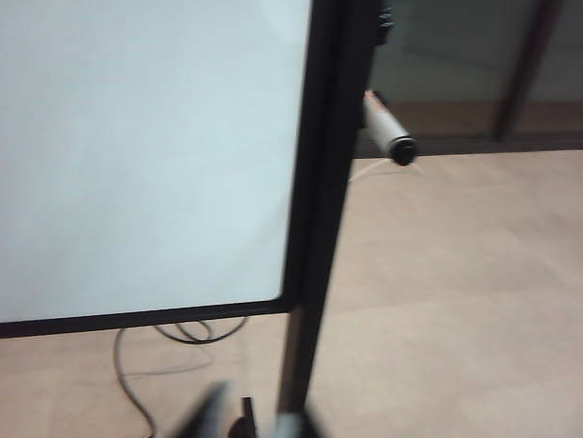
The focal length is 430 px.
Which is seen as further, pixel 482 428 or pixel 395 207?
pixel 395 207

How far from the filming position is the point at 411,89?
1935 mm

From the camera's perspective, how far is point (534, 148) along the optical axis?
7.578ft

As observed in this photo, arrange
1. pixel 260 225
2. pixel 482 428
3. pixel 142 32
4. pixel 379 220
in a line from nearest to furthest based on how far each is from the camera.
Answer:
pixel 142 32 < pixel 260 225 < pixel 482 428 < pixel 379 220

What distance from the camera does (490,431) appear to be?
102.9cm

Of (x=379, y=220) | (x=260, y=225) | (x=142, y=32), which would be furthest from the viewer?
(x=379, y=220)

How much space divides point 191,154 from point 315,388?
93.0 centimetres

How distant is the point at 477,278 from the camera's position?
1.497m

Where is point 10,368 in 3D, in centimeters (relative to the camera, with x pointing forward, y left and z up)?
(104.8, 67.2, -35.9)

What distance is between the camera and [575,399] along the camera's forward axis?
1.126 m

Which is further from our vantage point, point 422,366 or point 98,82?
point 422,366

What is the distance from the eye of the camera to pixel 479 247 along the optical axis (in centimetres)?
165.3

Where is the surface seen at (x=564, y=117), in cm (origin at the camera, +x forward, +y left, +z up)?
(221.9, -140.9, 52.3)

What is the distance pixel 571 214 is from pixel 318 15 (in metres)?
2.064

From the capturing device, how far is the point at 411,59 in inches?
72.73

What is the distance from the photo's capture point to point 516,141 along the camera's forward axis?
2.246 m

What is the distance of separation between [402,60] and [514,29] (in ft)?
1.693

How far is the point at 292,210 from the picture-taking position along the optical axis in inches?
12.47

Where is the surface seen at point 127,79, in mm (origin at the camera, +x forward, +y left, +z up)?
(242, 91, 77)

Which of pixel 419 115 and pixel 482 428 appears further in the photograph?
pixel 419 115

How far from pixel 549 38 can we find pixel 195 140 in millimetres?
2165

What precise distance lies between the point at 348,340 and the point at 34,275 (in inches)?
40.05

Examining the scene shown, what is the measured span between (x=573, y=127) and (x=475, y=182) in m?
0.743
